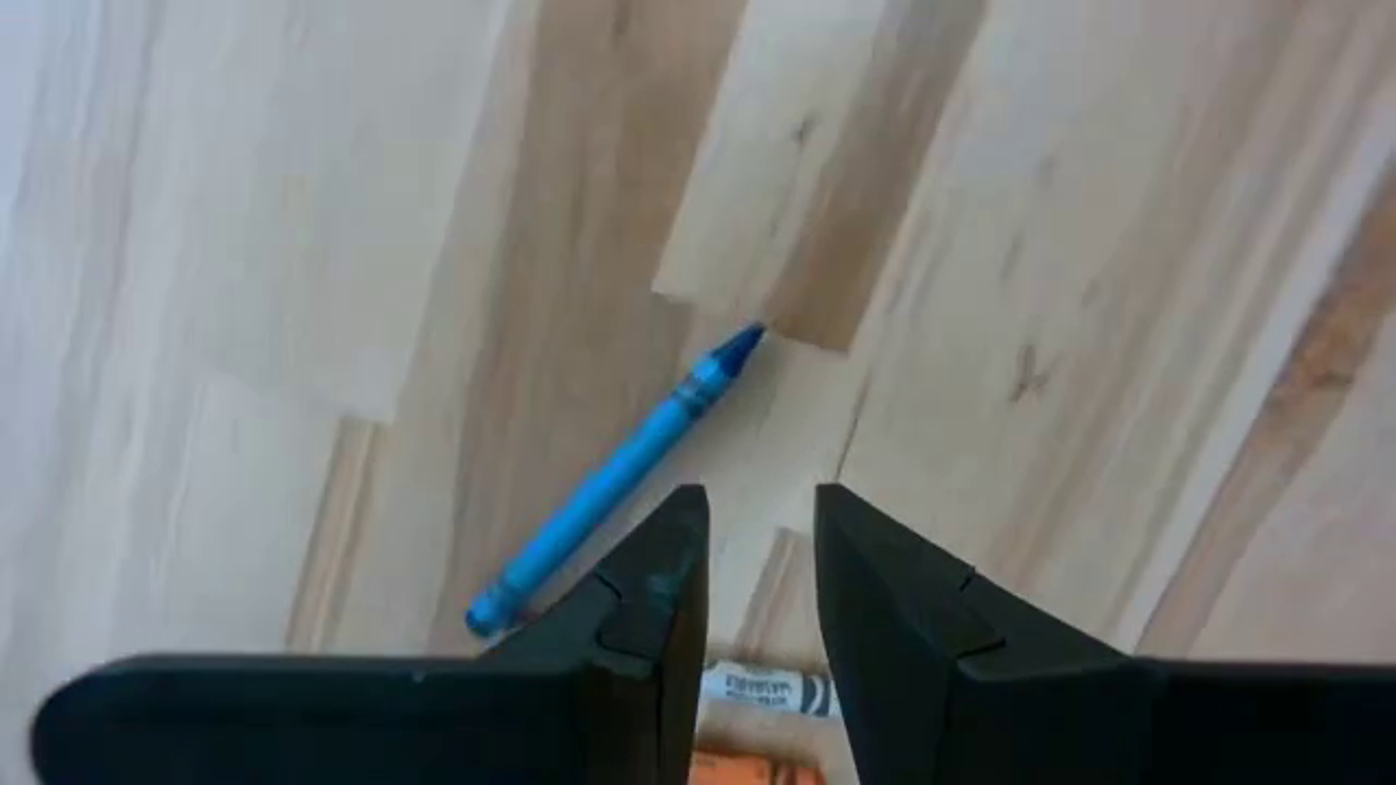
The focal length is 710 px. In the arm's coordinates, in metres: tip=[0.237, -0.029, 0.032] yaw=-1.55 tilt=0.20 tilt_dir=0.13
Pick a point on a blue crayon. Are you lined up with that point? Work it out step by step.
Blue crayon: pixel (681, 411)
Going straight down, the gripper lands at: (754, 455)
Offset right in the image ≈ -0.016 m
Offset up in the image ≈ 0.011 m
Image right, in the arm's axes = (cos(yaw), sin(yaw)) = (cos(-1.55), sin(-1.55)) = (0.021, -1.000)
Image up, in the arm's axes = (-sin(yaw), cos(yaw)) = (1.000, 0.021)
Move = offset right × image right + offset up × image up = -0.016 × (0.021, -1.000) + 0.011 × (1.000, 0.021) = (0.011, 0.016) m
Target = tip + move = (0.237, -0.029) + (0.011, 0.016) = (0.248, -0.013) m
Distance to move = √(0.011² + 0.016²) = 0.019 m
Lined up (within 0.02 m)? 0.019 < 0.02, so yes
